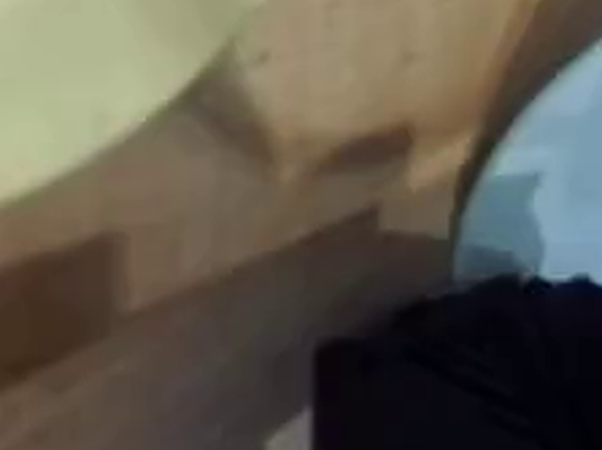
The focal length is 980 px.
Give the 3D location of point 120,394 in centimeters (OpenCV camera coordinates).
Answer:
(-2.6, 2.4, 14.0)

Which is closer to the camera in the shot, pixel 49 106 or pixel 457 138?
pixel 49 106

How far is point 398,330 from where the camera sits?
0.568ft

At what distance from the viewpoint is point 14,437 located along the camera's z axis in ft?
0.42

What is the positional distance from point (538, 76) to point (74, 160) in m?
0.10

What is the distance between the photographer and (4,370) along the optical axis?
0.12 m

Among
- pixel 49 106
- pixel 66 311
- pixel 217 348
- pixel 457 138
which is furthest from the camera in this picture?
pixel 457 138

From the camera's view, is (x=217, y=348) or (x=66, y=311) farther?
(x=217, y=348)

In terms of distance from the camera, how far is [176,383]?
149 millimetres

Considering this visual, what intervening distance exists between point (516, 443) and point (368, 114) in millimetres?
55

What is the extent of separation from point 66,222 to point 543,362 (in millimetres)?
88

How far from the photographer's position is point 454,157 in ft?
0.59

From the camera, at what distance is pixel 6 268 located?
11.5 centimetres

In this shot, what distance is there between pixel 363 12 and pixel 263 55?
0.065ft

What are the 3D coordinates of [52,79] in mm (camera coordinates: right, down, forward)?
(-25, -15, 98)

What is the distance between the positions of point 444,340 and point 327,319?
0.068ft

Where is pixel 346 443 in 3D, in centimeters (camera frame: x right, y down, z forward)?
(0.7, 3.2, 14.4)

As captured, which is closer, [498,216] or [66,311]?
[66,311]

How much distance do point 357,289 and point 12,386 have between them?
7.2 cm

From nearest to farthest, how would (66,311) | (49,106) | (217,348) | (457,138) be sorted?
(49,106)
(66,311)
(217,348)
(457,138)

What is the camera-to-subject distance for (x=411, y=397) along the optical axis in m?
0.15

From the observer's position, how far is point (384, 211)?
0.17 metres

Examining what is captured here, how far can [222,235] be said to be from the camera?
0.14 m
